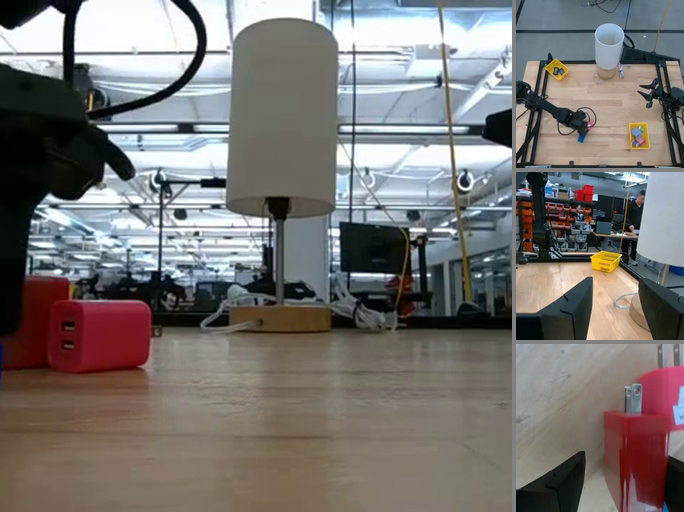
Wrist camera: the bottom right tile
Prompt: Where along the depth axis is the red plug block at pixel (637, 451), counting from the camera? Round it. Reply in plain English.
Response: Depth: 8 centimeters.

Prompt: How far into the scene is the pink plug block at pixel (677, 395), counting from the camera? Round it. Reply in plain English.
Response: It's 9 centimeters away.

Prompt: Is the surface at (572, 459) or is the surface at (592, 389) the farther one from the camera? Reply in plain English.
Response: It's the surface at (592, 389).

